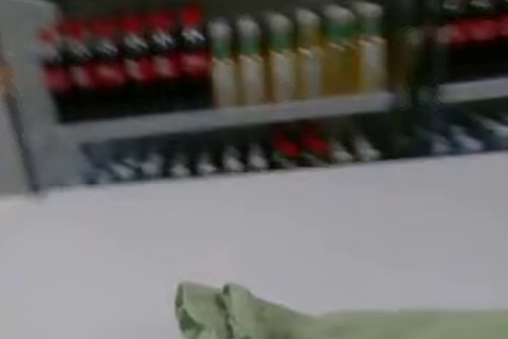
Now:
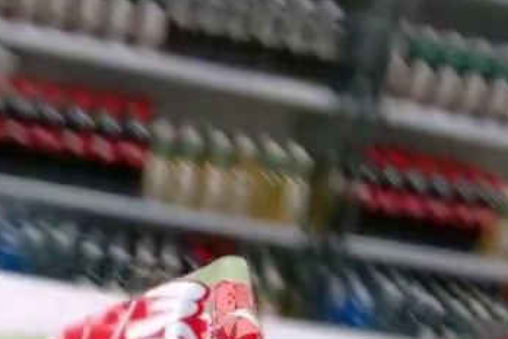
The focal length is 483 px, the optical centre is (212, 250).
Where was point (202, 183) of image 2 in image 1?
[270, 73]
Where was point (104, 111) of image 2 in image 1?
[154, 28]
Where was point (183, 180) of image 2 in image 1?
[250, 76]
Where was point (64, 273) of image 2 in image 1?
hidden
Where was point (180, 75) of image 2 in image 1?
out of view
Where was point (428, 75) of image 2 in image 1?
out of view
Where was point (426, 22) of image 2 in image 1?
out of view
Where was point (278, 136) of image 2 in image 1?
out of view
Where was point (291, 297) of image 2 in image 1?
hidden
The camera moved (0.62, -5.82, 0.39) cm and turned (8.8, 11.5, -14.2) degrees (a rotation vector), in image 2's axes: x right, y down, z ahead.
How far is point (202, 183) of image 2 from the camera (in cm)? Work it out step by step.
Match in image 1: (270, 73)
Lens distortion: small
Corrected for the turn = (270, 73) rotated by (-8.8, -11.5, 14.2) degrees = (204, 161)
Shift in y = 161 - 183 = -22 px
Pixels from centre = 161 - 250 = -89 px
Depth = (focal length * move down - pixels from centre * move ahead) / shift = (483 * (-5.82) - (-89) * 0.39) / (-22) = (-2811.06 - (-34.71)) / (-22) = -2776.35 / (-22) = 126.2 cm
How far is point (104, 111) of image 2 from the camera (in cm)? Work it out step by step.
Match in image 1: (154, 28)
Lens distortion: small
Corrected for the turn = (154, 28) rotated by (-8.8, -11.5, 14.2) degrees = (106, 88)
Shift in y = 88 - 111 = -23 px
Pixels from centre = 88 - 250 = -162 px
Depth = (focal length * move down - pixels from centre * move ahead) / shift = (483 * (-5.82) - (-162) * 0.39) / (-23) = (-2811.06 - (-63.18)) / (-23) = -2747.88 / (-23) = 119.5 cm
